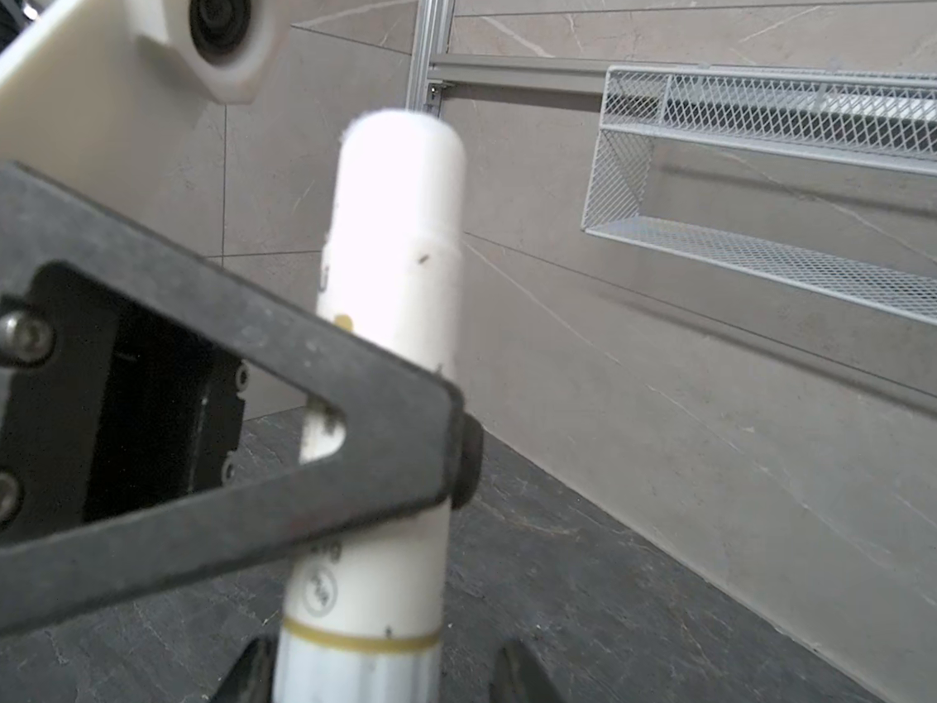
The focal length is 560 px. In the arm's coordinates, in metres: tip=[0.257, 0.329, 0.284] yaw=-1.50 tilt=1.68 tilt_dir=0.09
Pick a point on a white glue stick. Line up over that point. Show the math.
White glue stick: pixel (394, 260)
Going straight down, the gripper lands at: (381, 661)
Gap right in the image: about -0.007 m (measured parallel to the ground, though from here the point appears right of the landing spot)
Gap up in the image: about 0.016 m
Image right, in the arm's axes = (cos(yaw), sin(yaw)) = (cos(-1.50), sin(-1.50)) = (0.071, -0.997)
Image up, in the arm's axes = (-sin(yaw), cos(yaw)) = (0.997, 0.071)
Move = gap right * image right + gap up * image up = -0.007 * (0.071, -0.997) + 0.016 * (0.997, 0.071) = (0.015, 0.008) m
Target = tip + move = (0.257, 0.329) + (0.015, 0.008) = (0.272, 0.337) m
Distance to move = sqrt(0.015^2 + 0.008^2) = 0.017 m
Lined up already (within 0.02 m)? 0.017 < 0.02, so yes
